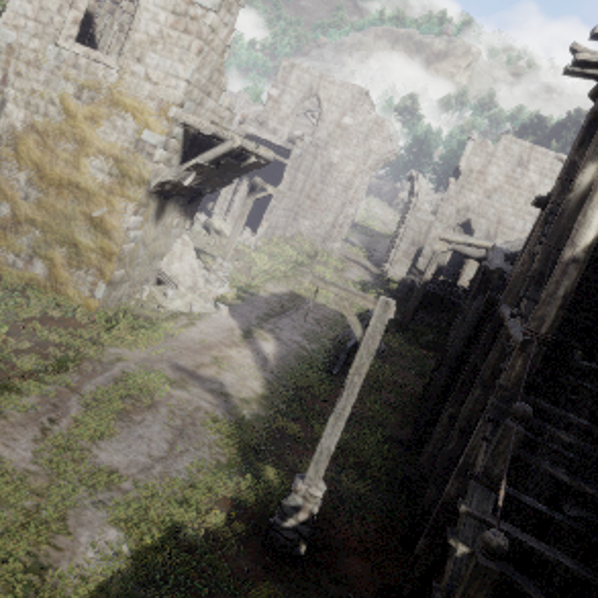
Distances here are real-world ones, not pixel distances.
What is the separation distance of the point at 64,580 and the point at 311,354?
47.0 ft

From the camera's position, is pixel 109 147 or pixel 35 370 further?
pixel 109 147

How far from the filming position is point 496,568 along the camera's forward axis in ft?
25.5

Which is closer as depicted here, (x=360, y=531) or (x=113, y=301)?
(x=360, y=531)

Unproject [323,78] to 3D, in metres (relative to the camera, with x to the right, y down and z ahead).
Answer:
(1.60, -14.45, 41.00)

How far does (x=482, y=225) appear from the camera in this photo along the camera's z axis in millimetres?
40246

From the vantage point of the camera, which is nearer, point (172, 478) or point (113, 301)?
point (172, 478)

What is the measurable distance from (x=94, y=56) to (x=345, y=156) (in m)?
24.9

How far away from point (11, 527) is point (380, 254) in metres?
39.6

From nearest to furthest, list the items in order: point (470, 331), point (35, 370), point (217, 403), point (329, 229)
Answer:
point (35, 370) < point (217, 403) < point (470, 331) < point (329, 229)

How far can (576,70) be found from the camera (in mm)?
13478

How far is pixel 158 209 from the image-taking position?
2041 centimetres

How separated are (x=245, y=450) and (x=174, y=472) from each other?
2436 millimetres

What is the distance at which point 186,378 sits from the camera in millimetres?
17178

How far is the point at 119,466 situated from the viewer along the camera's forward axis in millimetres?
12382

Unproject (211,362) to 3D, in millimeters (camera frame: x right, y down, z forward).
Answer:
(-2484, 1689, 18983)

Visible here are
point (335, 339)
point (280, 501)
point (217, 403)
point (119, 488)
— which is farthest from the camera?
point (335, 339)

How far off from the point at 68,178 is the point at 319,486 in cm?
1191

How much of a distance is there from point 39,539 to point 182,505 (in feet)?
9.42

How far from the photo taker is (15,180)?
19151 millimetres

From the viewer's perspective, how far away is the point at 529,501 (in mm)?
9592

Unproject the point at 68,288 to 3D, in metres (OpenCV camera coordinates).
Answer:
(-6.71, -0.40, 19.27)

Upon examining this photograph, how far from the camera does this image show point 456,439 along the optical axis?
13470 mm
